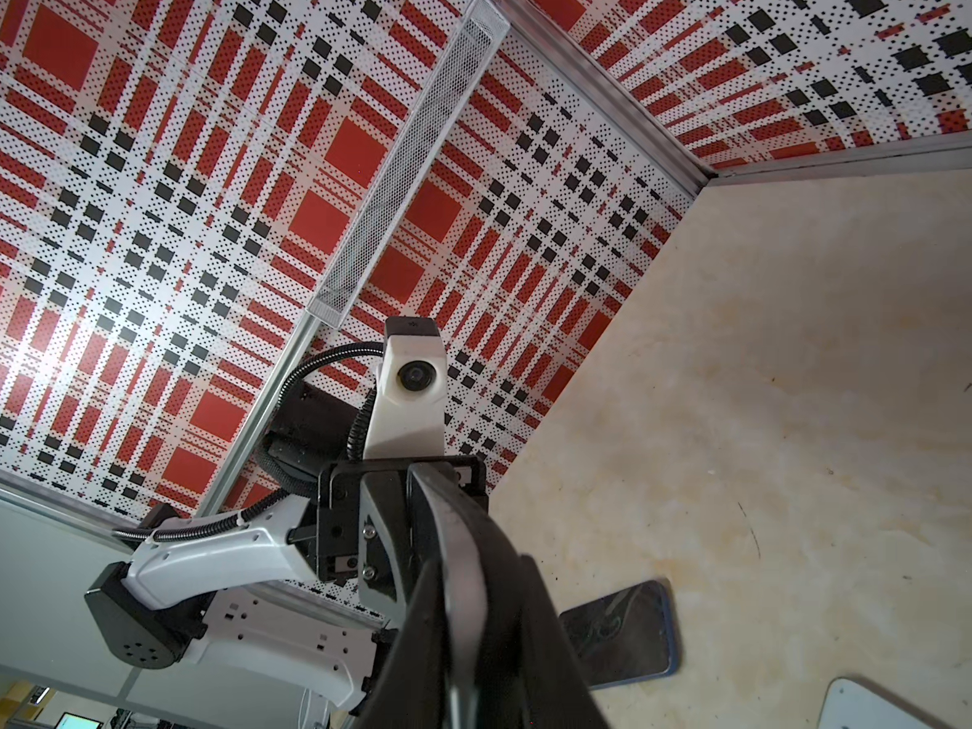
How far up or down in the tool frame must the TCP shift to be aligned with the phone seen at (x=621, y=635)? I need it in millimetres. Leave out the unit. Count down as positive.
316
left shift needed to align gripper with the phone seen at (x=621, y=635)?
no
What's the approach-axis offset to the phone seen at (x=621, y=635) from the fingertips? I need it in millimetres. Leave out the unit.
175
